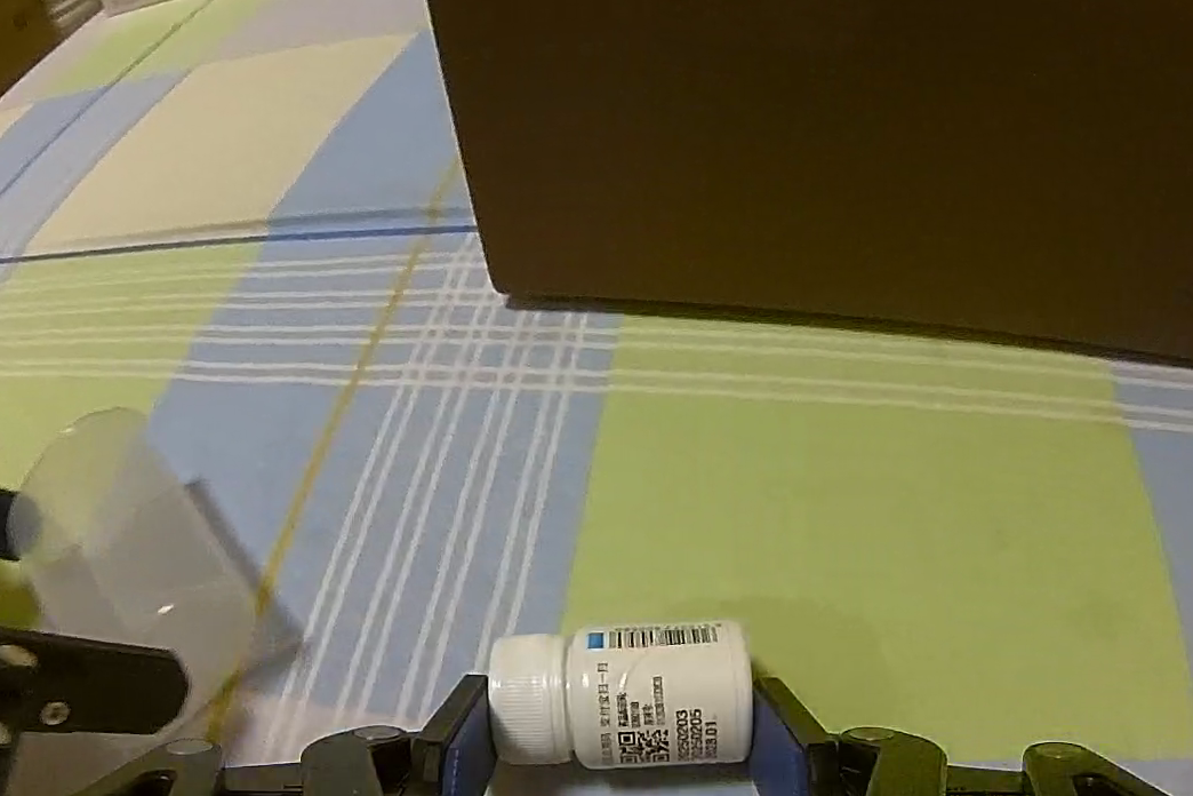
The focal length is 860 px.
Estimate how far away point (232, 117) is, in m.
0.36
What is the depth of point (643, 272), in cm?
23.6
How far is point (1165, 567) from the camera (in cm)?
18.1
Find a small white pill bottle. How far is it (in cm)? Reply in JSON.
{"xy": [601, 693], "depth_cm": 13.2}
